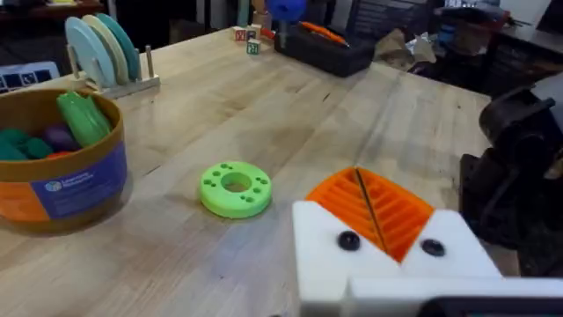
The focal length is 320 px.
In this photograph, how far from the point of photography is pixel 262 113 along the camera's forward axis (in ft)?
1.95

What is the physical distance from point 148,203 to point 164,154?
3.88 inches

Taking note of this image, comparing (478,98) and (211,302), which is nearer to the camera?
(211,302)

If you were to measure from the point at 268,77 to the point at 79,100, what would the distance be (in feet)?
1.48

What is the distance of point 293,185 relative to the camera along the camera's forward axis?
44.0cm

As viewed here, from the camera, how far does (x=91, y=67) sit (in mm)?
525

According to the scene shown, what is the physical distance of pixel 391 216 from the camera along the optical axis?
13.5 cm

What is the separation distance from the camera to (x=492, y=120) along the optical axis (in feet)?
1.28

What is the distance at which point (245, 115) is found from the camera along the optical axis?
57.4cm

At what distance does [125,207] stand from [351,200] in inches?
11.91

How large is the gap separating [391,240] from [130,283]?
25.7cm

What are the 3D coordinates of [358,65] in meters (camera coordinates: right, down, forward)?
(0.206, -0.249, 0.830)

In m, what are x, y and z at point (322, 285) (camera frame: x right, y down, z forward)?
(0.013, 0.037, 0.095)

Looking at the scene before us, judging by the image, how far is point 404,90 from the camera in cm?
80.4

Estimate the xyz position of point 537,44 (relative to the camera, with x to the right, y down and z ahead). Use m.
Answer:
(1.200, -0.545, 1.485)

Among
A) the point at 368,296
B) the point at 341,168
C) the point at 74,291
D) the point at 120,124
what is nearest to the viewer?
the point at 368,296

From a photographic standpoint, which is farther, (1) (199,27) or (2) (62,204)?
(1) (199,27)

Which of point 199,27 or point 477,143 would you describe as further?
point 199,27

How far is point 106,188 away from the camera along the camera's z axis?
1.057 feet

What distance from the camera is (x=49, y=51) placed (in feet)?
4.59

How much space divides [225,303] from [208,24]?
8.896ft

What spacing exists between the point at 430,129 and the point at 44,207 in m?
0.64

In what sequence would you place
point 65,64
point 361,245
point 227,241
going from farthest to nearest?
1. point 65,64
2. point 227,241
3. point 361,245
